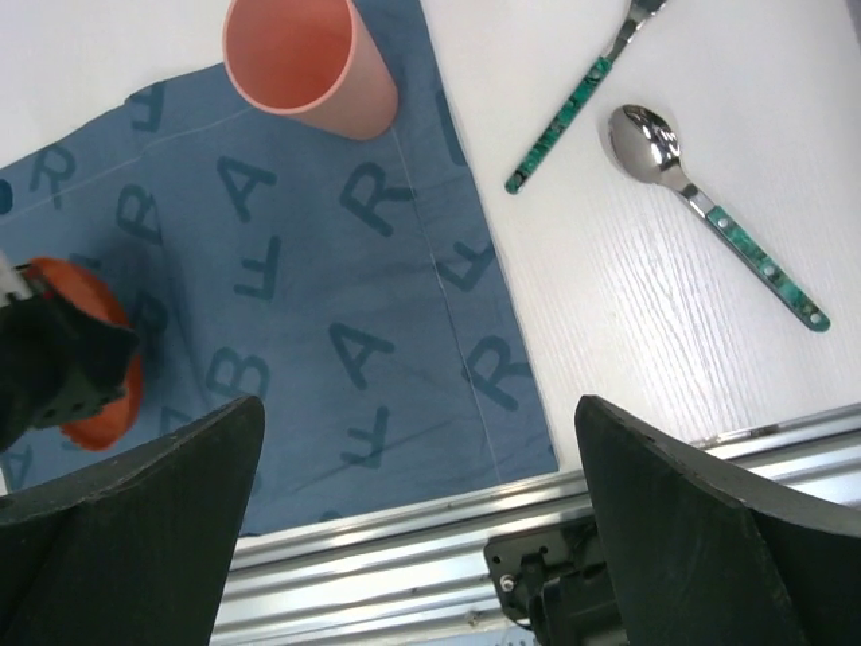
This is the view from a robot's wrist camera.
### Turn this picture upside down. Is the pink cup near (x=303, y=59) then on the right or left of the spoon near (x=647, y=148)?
right

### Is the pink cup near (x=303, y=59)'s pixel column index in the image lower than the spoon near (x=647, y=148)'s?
yes

